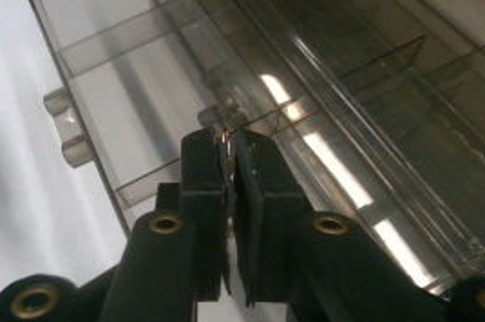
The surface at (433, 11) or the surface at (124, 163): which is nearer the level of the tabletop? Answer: surface at (124, 163)
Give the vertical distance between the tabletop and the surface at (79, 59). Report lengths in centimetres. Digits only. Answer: 7.7
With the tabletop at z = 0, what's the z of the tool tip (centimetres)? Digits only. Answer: 10.6
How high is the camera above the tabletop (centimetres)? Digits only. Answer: 20.8
